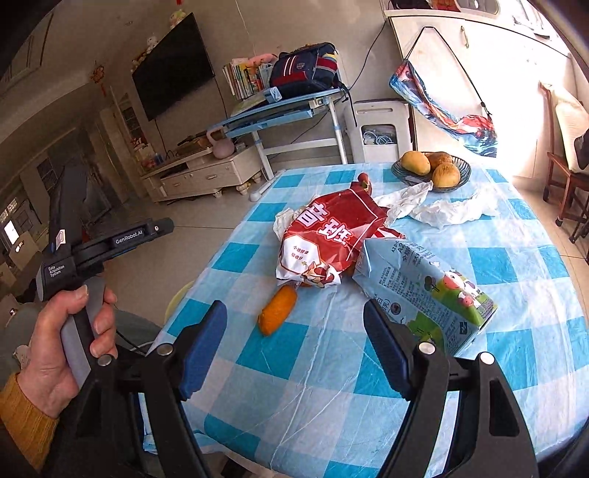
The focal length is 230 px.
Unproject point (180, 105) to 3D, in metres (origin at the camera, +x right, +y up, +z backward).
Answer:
(-1.130, 1.396, -1.705)

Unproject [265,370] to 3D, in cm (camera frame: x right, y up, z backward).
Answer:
(-2.5, -10.7, -17.5)

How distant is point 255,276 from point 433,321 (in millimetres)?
203

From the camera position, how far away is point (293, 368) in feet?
0.558

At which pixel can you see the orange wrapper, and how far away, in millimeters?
(277, 310), 203 millimeters

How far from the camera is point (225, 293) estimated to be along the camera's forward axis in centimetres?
26.3

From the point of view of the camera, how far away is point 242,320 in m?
0.226

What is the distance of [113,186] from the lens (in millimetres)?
3525

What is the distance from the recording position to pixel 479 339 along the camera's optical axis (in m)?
0.129

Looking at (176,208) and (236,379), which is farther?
(176,208)

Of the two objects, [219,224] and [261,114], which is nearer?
[261,114]

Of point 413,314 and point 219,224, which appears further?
point 219,224

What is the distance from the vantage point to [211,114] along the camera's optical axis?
1.664 metres

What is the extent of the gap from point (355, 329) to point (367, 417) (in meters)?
0.080

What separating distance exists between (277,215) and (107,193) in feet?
17.555

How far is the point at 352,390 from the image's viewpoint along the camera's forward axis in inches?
5.58

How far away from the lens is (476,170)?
31.4cm

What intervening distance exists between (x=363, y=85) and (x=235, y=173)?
1.052 metres
